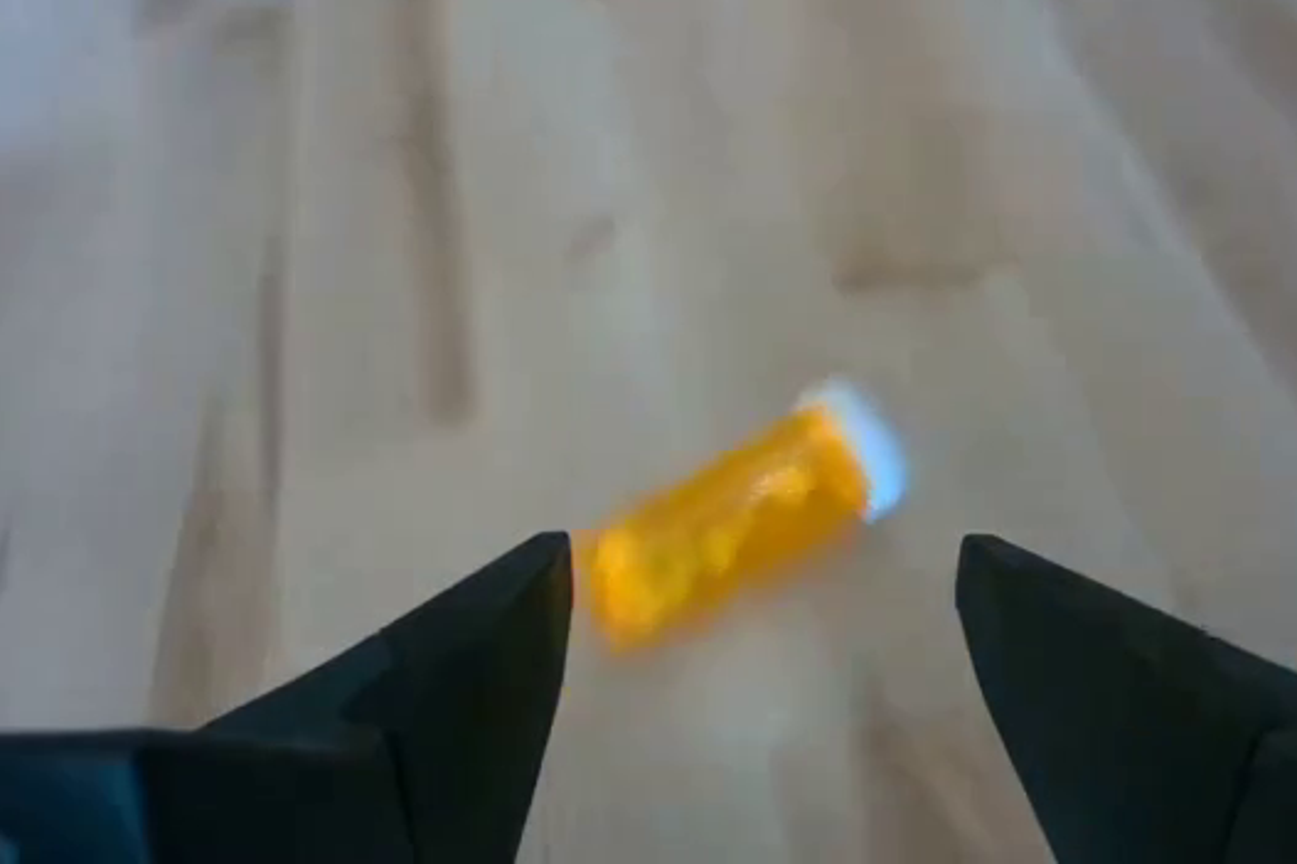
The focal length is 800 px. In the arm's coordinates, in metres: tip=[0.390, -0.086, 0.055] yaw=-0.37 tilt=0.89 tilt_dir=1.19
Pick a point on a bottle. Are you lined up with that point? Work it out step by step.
Bottle: at (719, 532)
Where the gripper would land if lowered vertically: (749, 658)
Gap right in the image ≈ -0.005 m
Gap up in the image ≈ 0.019 m
Image right, in the arm's axes = (cos(yaw), sin(yaw)) = (cos(-0.37), sin(-0.37)) = (0.932, -0.362)
Image up, in the arm's axes = (-sin(yaw), cos(yaw)) = (0.362, 0.932)
Move = gap right * image right + gap up * image up = -0.005 * (0.932, -0.362) + 0.019 * (0.362, 0.932) = (0.002, 0.020) m
Goal = tip + move = (0.390, -0.086) + (0.002, 0.020) = (0.392, -0.066) m
Distance to move = sqrt(0.002^2 + 0.020^2) = 0.02010 m
Lined up (within 0.02 m)? 0.02010 >= 0.02, so no
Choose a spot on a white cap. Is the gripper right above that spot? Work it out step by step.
White cap: at (833, 395)
Where the gripper would land if lowered vertically: (749, 658)
Gap right in the image ≈ 0.020 m
Gap up in the image ≈ 0.056 m
Image right, in the arm's axes = (cos(yaw), sin(yaw)) = (cos(-0.37), sin(-0.37)) = (0.932, -0.362)
Image up, in the arm's axes = (-sin(yaw), cos(yaw)) = (0.362, 0.932)
Move = gap right * image right + gap up * image up = 0.020 * (0.932, -0.362) + 0.056 * (0.362, 0.932) = (0.039, 0.045) m
Goal = tip + move = (0.390, -0.086) + (0.039, 0.045) = (0.429, -0.041) m
Distance to move = sqrt(0.039^2 + 0.045^2) = 0.060 m
Lined up (within 0.02 m)? 0.060 >= 0.02, so no
